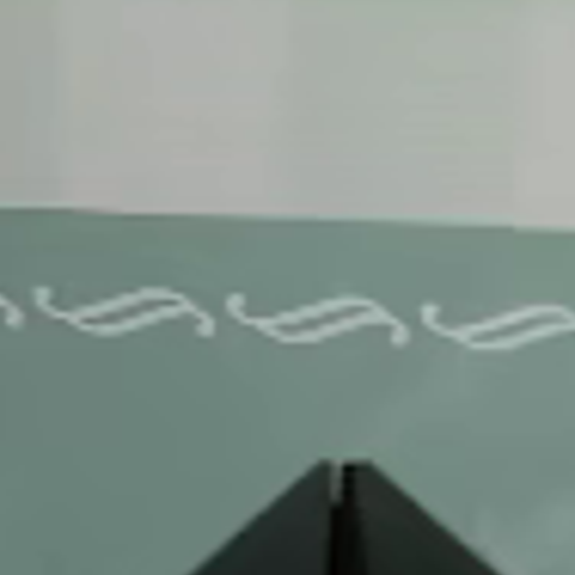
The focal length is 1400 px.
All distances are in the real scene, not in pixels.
(1) Can you measure the point at (x=204, y=425) to the point at (x=259, y=419)?
Solution: About 1.1 centimeters
(2) Camera-to-point at (x=498, y=155) range?
Solution: About 25.7 centimeters
(3) How far is the point at (x=370, y=419) from the point at (x=253, y=192)?
Solution: About 5.0 centimeters
(4) Next, the distance between the point at (x=571, y=535) and the point at (x=529, y=498).
Solution: About 1.2 centimeters
(5) depth from camera for the point at (x=204, y=425)
Solution: About 27.6 centimeters
